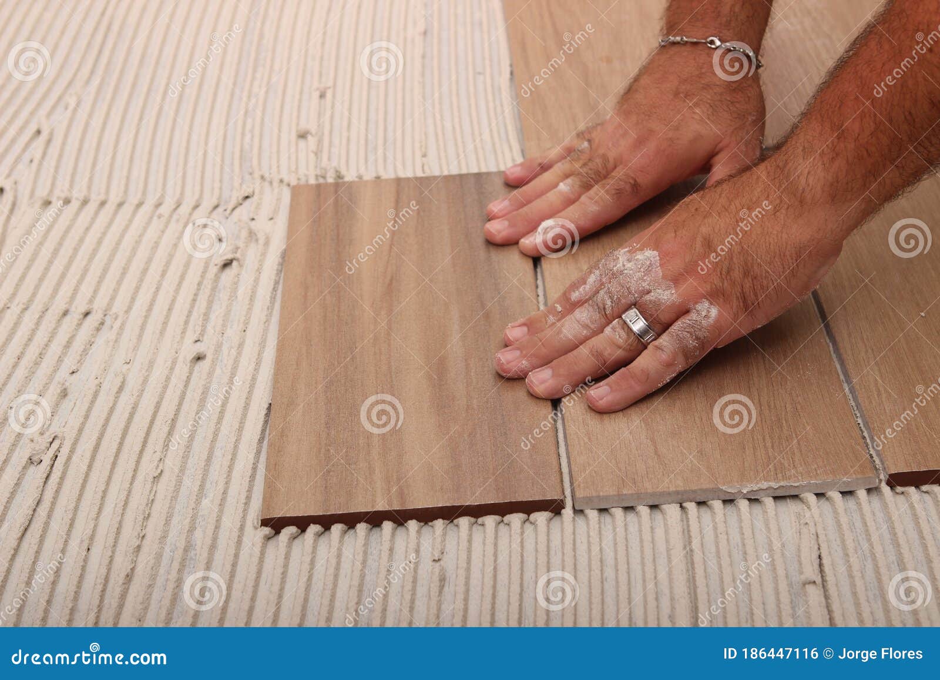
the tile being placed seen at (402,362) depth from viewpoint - 23.6 inches.
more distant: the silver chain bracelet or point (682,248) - The silver chain bracelet.
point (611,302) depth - 22.3 inches.
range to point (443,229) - 26.2 inches.
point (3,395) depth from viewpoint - 24.1 inches.
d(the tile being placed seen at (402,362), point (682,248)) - 6.8 inches.
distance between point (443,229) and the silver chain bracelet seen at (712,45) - 8.4 inches.
